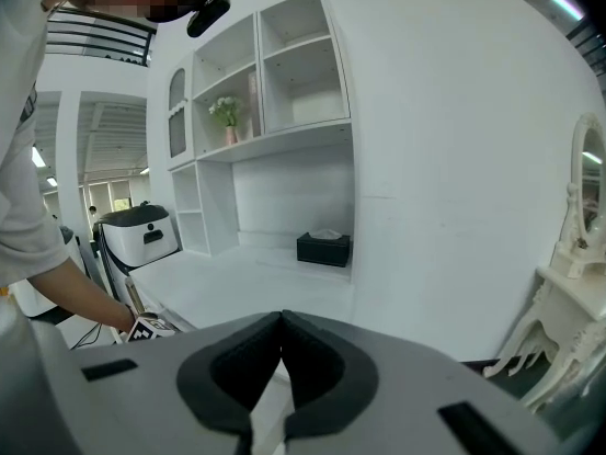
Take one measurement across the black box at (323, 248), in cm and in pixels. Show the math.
Physical span ≈ 13.9 cm
Edges: (321, 263), (326, 229)
Span in the image = sqrt((326 - 321)^2 + (263 - 229)^2) = 34 px
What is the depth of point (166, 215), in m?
1.158
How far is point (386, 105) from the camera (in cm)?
47.5
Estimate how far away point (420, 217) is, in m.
0.528
